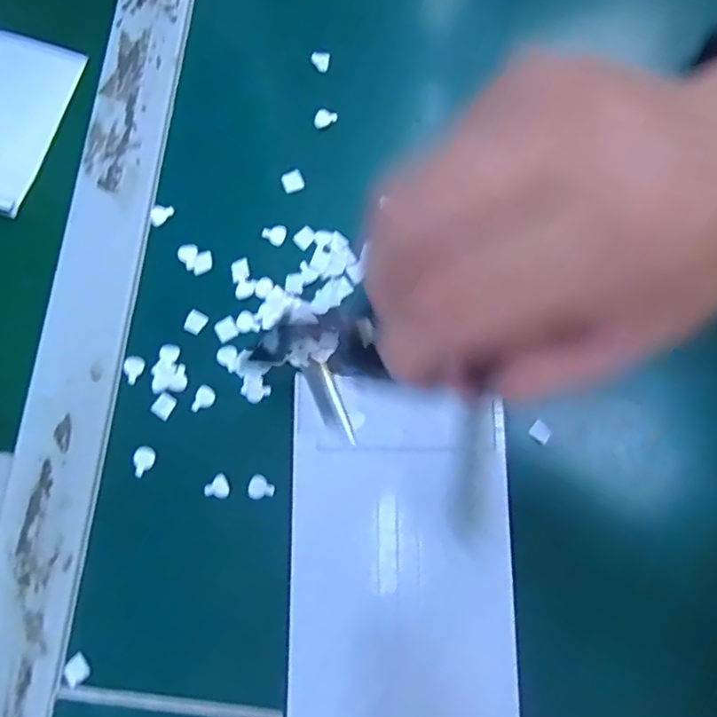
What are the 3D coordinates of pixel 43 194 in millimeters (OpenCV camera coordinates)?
(-186, -96, 342)

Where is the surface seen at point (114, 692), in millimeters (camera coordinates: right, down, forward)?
(-104, 142, 247)

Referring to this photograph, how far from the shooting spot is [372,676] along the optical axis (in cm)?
24.7

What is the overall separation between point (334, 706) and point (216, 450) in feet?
0.394

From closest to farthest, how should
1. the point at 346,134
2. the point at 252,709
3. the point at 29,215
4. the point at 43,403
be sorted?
1. the point at 252,709
2. the point at 43,403
3. the point at 346,134
4. the point at 29,215

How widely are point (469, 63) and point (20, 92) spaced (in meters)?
0.251

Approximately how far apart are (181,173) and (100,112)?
5.7 cm

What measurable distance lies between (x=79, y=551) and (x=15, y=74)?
0.252m

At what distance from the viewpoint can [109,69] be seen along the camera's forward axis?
30.9 centimetres

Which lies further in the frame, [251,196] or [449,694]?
[251,196]

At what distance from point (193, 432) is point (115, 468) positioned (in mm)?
38

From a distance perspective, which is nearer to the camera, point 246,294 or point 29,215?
point 246,294

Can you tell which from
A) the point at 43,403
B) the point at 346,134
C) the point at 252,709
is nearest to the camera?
the point at 252,709

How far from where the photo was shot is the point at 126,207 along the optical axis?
0.291 metres

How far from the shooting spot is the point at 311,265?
0.923 ft

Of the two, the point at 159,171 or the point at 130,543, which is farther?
the point at 159,171

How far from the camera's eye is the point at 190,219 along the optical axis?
290 mm

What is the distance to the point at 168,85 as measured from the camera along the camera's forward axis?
12.01 inches

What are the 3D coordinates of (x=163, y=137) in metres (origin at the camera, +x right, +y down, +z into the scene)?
(-0.100, -0.114, 0.298)

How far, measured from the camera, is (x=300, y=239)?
285 mm

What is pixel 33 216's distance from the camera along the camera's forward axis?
333 millimetres

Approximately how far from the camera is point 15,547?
258 millimetres

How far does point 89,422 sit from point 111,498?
0.121 ft
